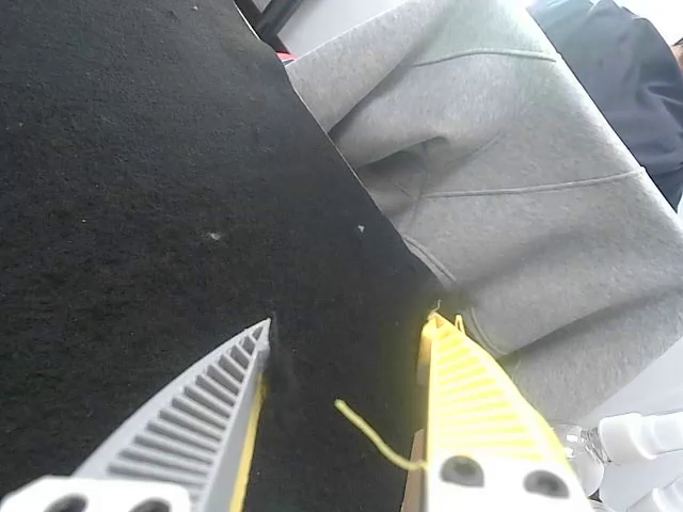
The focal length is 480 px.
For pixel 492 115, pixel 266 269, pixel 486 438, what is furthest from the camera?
pixel 492 115

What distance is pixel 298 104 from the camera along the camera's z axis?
455mm

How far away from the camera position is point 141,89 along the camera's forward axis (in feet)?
1.003

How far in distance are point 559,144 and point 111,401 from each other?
493 mm

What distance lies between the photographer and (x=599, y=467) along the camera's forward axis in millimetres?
250

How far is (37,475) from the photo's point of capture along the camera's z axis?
162 mm

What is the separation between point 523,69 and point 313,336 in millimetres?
386

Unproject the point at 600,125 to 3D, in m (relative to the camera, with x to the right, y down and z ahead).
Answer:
(0.271, -0.127, 0.487)

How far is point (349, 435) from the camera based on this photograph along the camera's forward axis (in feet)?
0.904

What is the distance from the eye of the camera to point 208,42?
1.301 ft

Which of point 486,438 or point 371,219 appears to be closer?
point 486,438

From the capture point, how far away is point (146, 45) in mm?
333

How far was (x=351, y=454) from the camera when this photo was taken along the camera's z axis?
0.884 ft

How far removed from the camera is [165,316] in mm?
231

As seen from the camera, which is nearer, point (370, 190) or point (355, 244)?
point (355, 244)

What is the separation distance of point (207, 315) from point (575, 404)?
20.39 inches

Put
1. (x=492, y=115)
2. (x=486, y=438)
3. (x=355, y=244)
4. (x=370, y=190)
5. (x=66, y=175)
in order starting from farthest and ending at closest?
(x=370, y=190), (x=492, y=115), (x=355, y=244), (x=66, y=175), (x=486, y=438)

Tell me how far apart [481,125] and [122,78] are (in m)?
0.394

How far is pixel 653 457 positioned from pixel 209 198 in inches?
10.64

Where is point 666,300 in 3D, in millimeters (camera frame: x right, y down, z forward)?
(382, 55, 549)

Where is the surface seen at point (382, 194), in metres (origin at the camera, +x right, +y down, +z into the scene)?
(0.072, -0.077, 0.655)

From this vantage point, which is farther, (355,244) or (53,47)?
(355,244)

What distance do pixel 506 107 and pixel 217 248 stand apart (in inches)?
15.46
